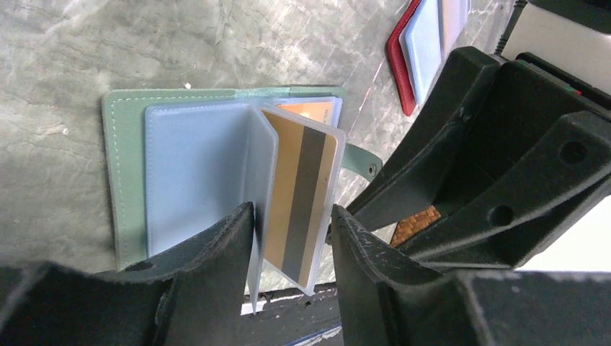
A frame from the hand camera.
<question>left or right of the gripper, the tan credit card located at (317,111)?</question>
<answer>right</answer>
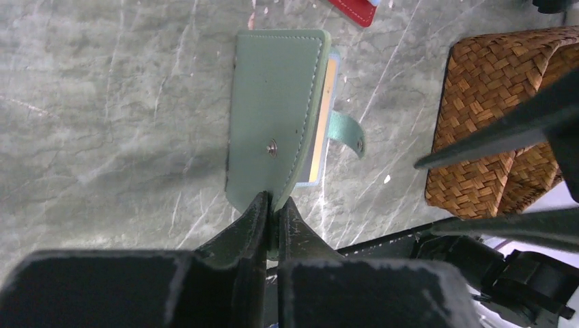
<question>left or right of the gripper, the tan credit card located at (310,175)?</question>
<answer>right</answer>
